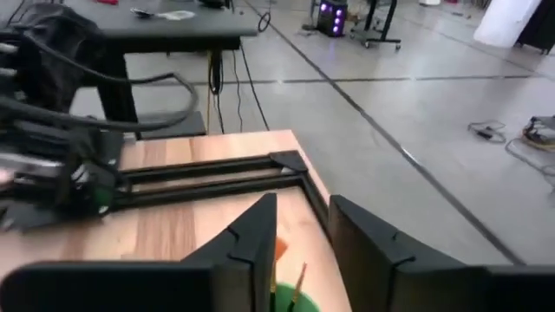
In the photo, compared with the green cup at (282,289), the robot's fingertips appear higher.
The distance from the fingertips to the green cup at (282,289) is 15.2 centimetres.
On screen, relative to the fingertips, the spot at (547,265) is lower.
